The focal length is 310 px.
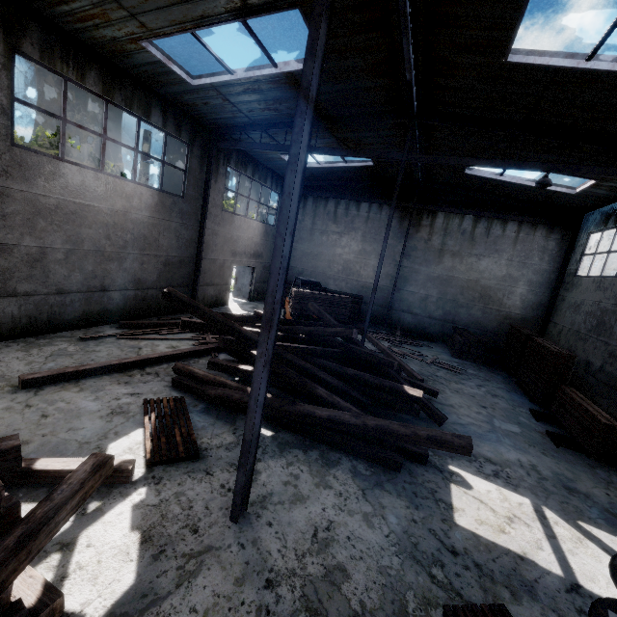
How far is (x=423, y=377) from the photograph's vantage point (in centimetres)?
1129

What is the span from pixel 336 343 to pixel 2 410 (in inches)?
285

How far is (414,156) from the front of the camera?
10.2m

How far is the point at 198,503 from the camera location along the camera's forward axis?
4.31m

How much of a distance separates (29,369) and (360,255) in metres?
16.3

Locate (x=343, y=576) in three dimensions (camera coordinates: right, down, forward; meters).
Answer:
(0.42, 3.21, 3.70)

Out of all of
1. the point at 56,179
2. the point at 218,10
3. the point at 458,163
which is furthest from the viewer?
the point at 458,163

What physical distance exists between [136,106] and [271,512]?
11.7 meters

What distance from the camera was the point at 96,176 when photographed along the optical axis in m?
9.12

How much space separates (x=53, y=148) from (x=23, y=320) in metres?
30.1

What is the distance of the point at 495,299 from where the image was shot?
55.6 feet

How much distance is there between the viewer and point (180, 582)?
10.9 feet

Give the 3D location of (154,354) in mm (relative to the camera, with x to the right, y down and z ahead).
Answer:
(-4174, 1243, 8375)

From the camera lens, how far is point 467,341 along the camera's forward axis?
14656mm

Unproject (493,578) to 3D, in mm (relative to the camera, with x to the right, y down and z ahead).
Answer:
(2408, 3527, 4023)

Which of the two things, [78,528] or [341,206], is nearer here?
[78,528]

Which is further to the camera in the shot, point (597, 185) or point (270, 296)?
point (597, 185)

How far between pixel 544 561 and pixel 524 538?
357 millimetres

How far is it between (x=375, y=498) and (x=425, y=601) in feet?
4.85

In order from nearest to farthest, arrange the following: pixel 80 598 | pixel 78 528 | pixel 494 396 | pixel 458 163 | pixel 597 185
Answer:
1. pixel 80 598
2. pixel 78 528
3. pixel 458 163
4. pixel 494 396
5. pixel 597 185

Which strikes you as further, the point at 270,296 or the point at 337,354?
the point at 337,354

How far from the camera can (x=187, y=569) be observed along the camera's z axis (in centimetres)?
346

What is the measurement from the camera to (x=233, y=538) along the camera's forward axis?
12.8 ft
